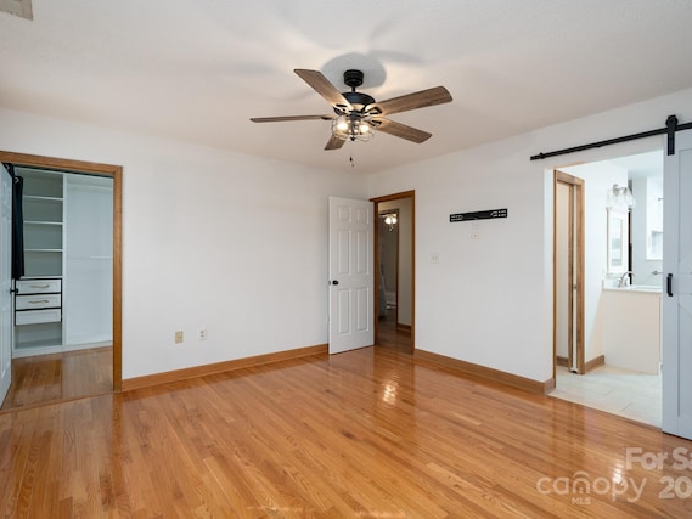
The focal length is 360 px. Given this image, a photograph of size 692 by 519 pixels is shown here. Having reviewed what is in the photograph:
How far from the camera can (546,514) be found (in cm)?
175

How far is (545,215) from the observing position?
331cm

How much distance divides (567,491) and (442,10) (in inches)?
102

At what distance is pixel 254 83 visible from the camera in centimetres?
249

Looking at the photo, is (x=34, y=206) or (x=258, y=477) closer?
(x=258, y=477)

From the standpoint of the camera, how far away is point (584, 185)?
3929 millimetres

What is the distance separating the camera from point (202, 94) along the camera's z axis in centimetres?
270

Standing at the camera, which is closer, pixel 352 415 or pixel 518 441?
pixel 518 441

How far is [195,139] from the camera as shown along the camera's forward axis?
3.78 metres

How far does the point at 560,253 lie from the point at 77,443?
4674mm

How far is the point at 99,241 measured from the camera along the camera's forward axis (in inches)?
207

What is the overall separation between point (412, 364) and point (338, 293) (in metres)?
1.33

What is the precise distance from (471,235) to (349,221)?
172 centimetres

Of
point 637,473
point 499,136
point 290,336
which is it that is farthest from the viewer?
point 290,336

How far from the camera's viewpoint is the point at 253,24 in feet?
6.16

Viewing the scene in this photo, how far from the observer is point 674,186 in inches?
98.6

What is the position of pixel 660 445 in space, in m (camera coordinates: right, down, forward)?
(2.15, 1.27, 2.37)

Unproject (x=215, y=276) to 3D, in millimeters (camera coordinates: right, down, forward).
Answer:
(-1438, 189, 4096)

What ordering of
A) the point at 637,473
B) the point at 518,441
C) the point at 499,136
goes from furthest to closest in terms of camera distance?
1. the point at 499,136
2. the point at 518,441
3. the point at 637,473

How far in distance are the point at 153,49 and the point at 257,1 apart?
0.81 metres

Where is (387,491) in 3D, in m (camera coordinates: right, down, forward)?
(0.23, 1.27, 1.97)

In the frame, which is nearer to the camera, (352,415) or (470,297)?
(352,415)

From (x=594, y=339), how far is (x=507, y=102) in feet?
9.88
